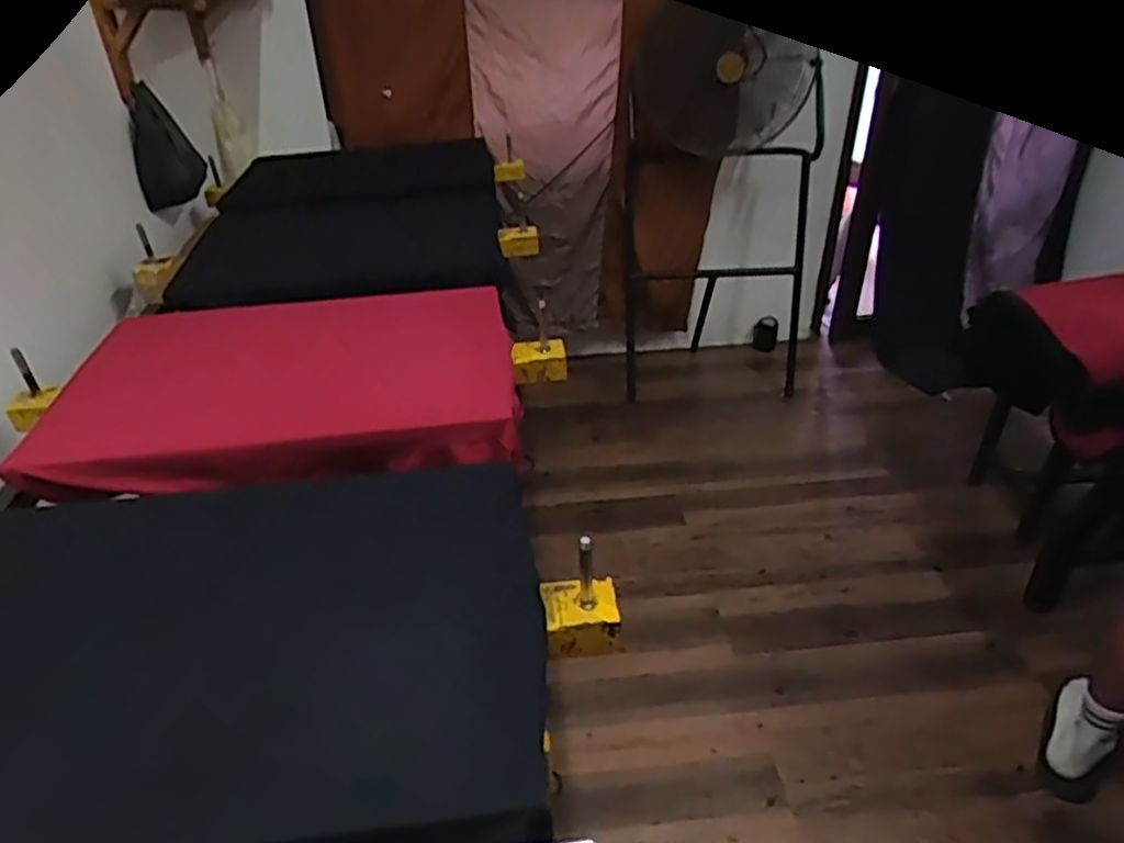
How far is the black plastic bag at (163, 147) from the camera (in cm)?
164.7
